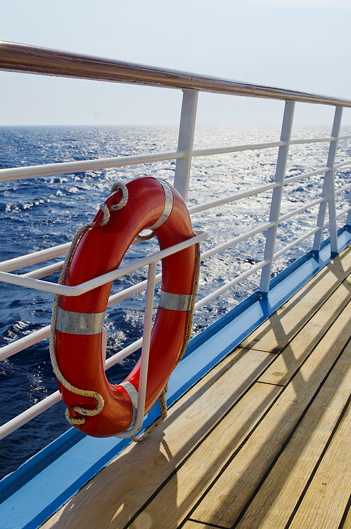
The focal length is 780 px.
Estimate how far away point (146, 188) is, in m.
2.42
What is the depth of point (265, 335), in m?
3.65
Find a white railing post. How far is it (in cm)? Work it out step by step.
Location: (277, 198)
Opposite edges: (262, 298), (291, 101)
Span in pixels = √((291 − 262)² + (298 − 101)²) = 199 px
Real span ≈ 102.0 cm
Depth = focal length × real span / span in pixels = 780 × 102.0 / 199 = 399.8 cm
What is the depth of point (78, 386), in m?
2.28
